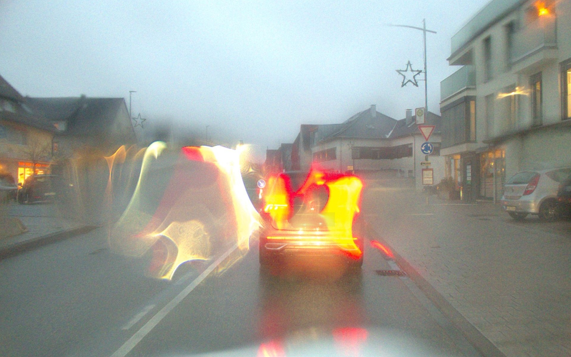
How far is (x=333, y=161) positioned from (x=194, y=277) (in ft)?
212

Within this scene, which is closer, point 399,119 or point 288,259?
point 288,259

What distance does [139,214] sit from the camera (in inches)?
718

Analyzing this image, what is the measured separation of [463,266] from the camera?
8.12 metres

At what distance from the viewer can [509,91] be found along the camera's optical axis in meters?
25.1

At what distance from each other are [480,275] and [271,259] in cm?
321

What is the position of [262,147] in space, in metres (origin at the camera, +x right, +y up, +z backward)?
(-1.25, 1.59, -25.78)

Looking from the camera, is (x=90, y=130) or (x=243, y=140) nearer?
(x=243, y=140)

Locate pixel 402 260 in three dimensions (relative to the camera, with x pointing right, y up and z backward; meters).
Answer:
(2.19, -1.46, -9.01)

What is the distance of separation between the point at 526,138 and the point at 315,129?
1576 centimetres

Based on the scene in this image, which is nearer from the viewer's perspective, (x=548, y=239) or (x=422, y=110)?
(x=548, y=239)

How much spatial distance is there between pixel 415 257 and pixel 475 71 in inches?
912

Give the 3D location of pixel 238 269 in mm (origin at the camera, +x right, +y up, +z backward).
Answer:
(-780, -1437, -8037)

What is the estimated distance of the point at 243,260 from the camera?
28.2ft

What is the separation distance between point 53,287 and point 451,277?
19.0ft

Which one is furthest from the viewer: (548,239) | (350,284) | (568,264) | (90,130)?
(90,130)

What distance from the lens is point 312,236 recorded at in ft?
24.8

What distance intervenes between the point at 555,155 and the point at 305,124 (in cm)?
1722

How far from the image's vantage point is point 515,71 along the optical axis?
2290cm

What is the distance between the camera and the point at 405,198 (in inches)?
910

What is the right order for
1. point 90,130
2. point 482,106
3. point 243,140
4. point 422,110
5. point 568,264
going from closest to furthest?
1. point 568,264
2. point 422,110
3. point 243,140
4. point 482,106
5. point 90,130

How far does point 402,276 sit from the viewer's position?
767 cm

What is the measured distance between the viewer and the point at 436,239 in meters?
11.5
